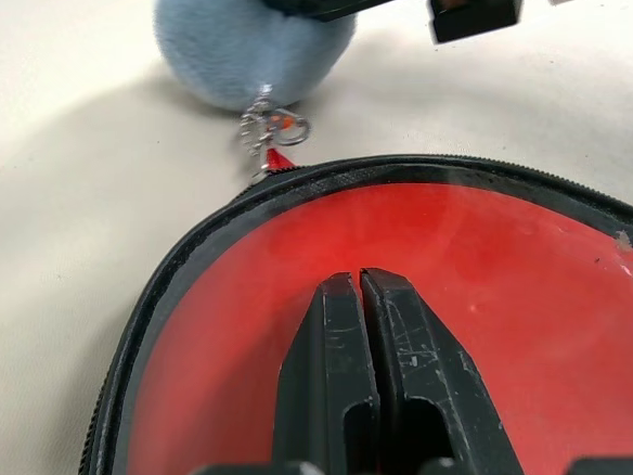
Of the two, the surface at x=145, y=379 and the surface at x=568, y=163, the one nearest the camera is the surface at x=145, y=379.
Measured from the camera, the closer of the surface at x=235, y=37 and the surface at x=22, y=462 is the surface at x=22, y=462.
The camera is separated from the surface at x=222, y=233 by 120 mm.
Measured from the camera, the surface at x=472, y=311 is 110 mm away.
